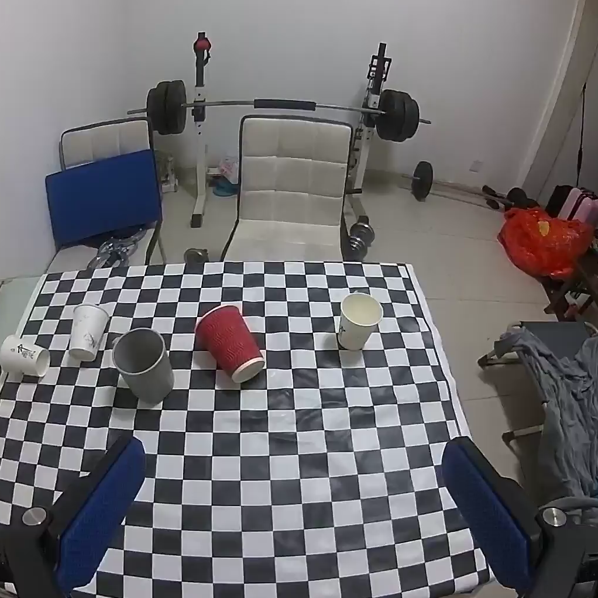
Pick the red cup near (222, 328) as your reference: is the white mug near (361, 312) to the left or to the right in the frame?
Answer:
Right
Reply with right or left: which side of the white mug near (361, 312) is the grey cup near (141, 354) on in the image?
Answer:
Left
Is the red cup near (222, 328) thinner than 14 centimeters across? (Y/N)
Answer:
Y
